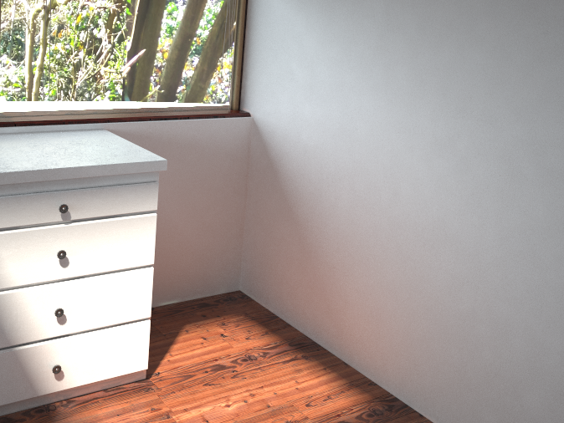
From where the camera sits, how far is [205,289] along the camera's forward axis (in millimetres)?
3732

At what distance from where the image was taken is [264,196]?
11.8ft

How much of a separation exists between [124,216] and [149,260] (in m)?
0.21

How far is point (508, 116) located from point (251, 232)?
162 centimetres

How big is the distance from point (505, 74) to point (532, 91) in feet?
0.37

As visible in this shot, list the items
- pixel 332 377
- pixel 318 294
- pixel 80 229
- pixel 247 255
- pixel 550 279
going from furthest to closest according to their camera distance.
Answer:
pixel 247 255
pixel 318 294
pixel 332 377
pixel 80 229
pixel 550 279

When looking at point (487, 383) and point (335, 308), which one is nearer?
point (487, 383)

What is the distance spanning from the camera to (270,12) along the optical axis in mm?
3391

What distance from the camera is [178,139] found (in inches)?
133

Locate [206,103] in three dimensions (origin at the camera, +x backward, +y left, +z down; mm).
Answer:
(-3564, 373, -531)

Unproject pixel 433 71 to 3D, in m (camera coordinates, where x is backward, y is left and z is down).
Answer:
(-2.66, -0.55, -0.51)

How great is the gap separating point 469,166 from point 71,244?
4.64 feet

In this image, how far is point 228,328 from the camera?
3.45 metres

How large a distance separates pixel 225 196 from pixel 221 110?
43cm

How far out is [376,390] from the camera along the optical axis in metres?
3.07

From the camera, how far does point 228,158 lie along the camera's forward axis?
359 cm

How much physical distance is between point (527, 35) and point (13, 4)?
1.99m

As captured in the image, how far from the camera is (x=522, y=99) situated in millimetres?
2388

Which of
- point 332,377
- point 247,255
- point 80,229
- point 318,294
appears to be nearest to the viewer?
point 80,229

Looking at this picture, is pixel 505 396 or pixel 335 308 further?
pixel 335 308

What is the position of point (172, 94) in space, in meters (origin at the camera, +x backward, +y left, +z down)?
(-3.44, 0.52, -0.55)

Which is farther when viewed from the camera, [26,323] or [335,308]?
[335,308]

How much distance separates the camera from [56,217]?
2498mm
